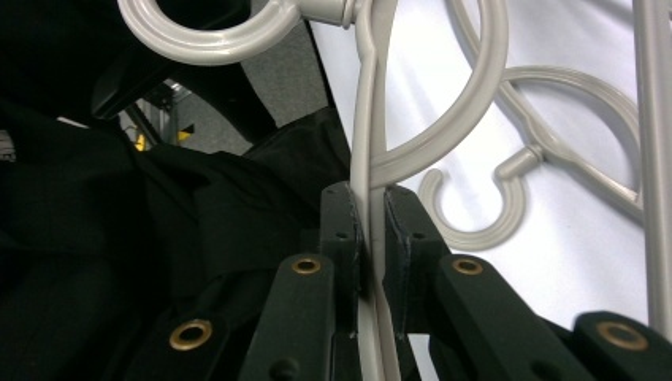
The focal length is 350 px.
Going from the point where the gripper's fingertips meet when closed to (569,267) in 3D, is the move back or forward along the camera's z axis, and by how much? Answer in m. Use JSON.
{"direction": "forward", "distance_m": 0.078}

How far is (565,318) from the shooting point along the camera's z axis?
184 mm

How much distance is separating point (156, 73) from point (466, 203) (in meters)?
0.392

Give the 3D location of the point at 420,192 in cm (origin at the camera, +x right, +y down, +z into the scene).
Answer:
(5.7, 0.2, 23.2)

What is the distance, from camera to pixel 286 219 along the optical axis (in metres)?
0.318

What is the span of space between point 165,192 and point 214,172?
61 mm

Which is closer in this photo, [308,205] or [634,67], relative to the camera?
[634,67]

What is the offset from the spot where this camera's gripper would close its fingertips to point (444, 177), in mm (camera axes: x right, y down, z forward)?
(66, -15, 123)

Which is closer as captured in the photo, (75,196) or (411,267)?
(411,267)

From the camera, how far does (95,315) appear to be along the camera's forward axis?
0.817ft

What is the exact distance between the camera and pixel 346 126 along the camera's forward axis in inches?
11.04

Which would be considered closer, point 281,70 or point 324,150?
point 324,150

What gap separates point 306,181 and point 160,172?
0.504 feet

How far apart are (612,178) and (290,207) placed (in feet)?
0.820

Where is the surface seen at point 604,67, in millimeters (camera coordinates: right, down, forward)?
(168, -77, 214)

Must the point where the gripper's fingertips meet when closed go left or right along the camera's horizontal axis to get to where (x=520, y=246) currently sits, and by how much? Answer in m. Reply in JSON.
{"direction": "right", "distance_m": 0.101}

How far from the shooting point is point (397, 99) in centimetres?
27.0

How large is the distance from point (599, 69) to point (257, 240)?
272mm

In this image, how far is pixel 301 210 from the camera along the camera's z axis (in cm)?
35.2

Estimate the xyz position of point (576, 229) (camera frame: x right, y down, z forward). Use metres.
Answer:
(0.137, 0.022, 0.194)

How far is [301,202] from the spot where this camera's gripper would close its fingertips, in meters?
0.265

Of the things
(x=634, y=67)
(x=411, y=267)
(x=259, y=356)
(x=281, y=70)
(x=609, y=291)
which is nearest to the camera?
(x=259, y=356)

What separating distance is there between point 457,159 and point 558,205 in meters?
0.066

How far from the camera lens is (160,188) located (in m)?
0.347

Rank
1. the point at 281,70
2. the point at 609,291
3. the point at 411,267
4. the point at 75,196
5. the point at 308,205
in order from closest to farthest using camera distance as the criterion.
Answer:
the point at 411,267 → the point at 609,291 → the point at 75,196 → the point at 308,205 → the point at 281,70

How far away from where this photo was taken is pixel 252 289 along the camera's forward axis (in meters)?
0.268

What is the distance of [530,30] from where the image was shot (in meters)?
0.241
